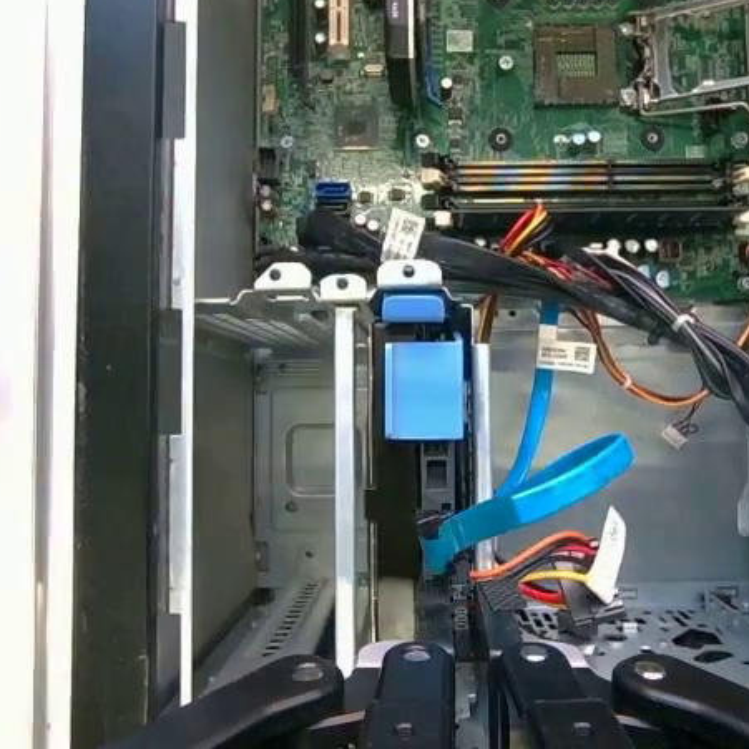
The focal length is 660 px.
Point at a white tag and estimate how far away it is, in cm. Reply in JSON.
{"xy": [603, 573], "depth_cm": 18.9}
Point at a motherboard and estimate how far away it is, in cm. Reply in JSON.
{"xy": [452, 88], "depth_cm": 32.7}
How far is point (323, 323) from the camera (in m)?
0.240
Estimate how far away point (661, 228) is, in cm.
31.5
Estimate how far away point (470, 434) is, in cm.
18.8
